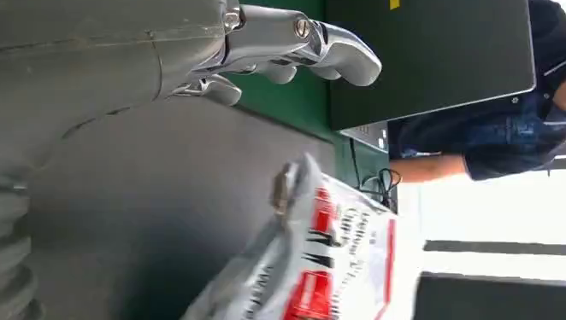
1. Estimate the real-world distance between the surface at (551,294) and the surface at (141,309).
~267 mm
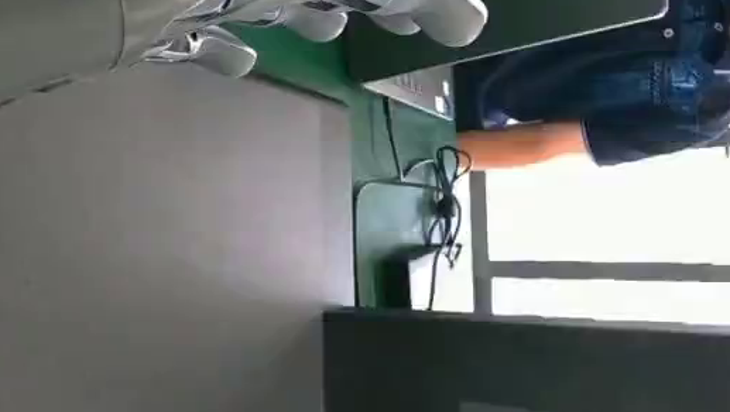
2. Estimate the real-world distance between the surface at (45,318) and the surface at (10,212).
~38 mm
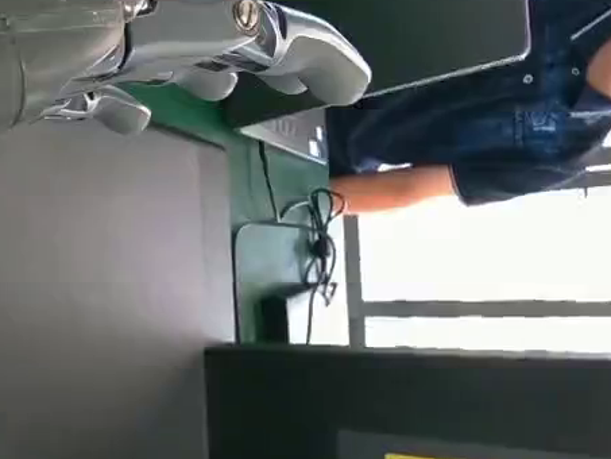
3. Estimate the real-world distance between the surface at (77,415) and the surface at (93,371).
~21 mm
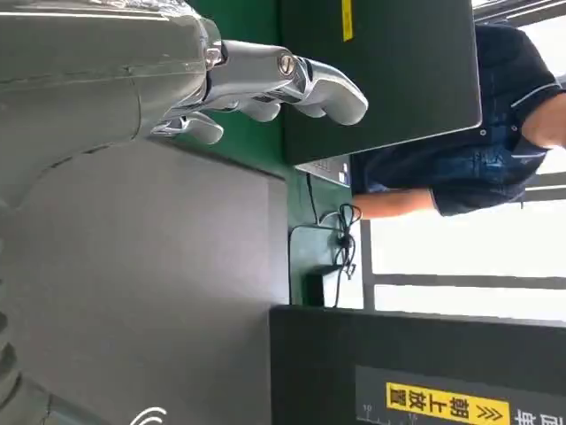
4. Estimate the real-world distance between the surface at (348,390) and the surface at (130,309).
~191 mm
